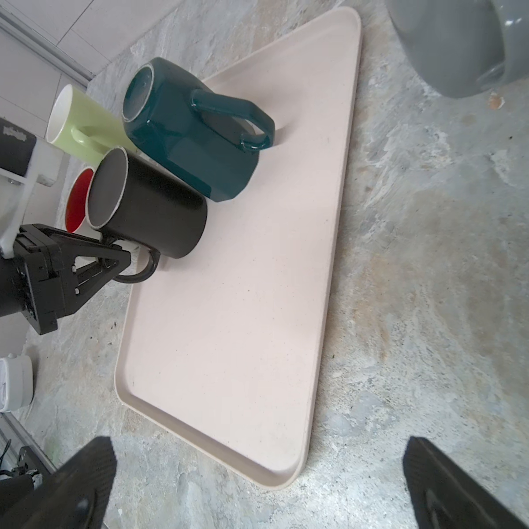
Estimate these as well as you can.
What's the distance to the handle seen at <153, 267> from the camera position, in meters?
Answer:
0.347
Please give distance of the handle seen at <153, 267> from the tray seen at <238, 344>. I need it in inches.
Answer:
5.6
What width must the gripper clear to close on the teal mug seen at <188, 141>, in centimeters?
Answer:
7.5
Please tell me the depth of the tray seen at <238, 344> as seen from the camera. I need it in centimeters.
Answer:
28.2
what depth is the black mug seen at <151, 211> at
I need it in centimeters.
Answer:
29.6
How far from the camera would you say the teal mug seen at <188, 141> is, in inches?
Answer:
10.2
